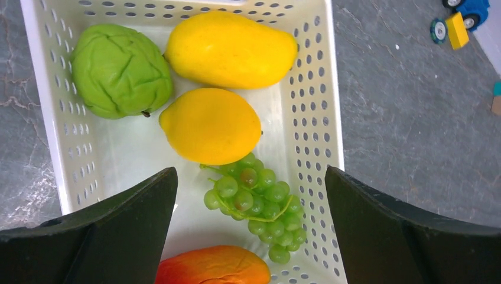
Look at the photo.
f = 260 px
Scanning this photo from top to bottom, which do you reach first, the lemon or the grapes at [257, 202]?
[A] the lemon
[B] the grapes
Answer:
[A]
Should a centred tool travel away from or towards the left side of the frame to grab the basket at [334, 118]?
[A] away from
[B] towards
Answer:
[A]
